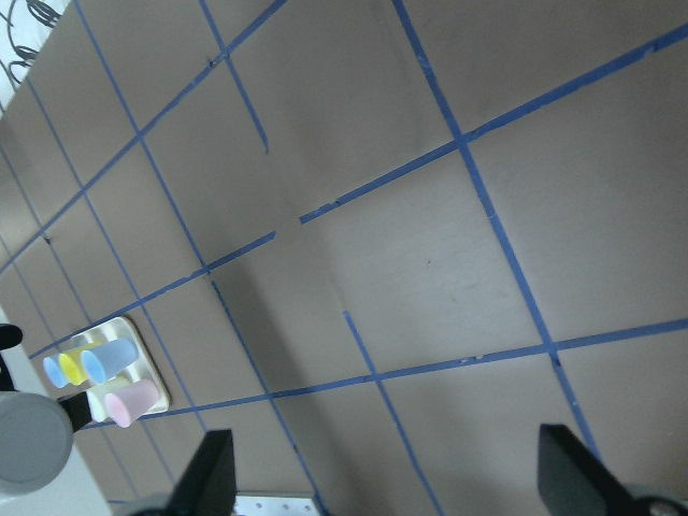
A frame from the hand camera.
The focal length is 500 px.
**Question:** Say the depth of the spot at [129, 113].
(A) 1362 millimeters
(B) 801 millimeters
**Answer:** (B)

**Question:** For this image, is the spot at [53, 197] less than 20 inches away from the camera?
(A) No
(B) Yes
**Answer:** (A)

